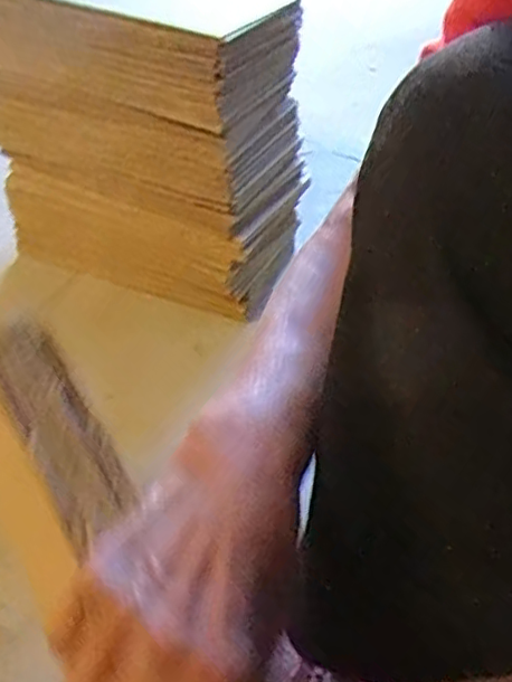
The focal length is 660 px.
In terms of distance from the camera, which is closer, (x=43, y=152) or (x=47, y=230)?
(x=43, y=152)

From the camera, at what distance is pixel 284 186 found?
2.357ft

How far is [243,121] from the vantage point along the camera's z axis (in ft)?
2.03

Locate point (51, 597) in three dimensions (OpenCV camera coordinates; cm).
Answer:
(-16.2, 20.3, 52.3)

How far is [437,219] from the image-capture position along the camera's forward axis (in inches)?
12.03

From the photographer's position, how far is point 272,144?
2.228ft

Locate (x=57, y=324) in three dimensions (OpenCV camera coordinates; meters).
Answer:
(-0.238, -0.019, 0.790)

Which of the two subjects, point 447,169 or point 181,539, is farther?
point 447,169

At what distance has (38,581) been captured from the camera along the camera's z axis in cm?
53.0

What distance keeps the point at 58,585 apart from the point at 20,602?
30 mm

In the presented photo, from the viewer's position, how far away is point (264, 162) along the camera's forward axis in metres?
0.67

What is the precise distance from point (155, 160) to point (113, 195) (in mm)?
63

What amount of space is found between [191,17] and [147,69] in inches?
8.61

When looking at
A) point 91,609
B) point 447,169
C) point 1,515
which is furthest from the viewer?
point 1,515

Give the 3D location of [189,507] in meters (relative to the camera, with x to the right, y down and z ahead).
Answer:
(-0.026, 0.065, 0.259)

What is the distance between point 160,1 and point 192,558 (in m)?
0.67

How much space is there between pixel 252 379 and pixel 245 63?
0.40m

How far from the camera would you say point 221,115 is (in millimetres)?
584

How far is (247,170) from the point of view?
0.65 meters

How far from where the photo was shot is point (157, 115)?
23.64 inches

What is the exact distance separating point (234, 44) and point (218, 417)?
39.8 centimetres

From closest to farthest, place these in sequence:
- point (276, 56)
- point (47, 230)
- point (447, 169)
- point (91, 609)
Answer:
point (91, 609) → point (447, 169) → point (276, 56) → point (47, 230)

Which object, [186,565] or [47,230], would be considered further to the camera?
[47,230]
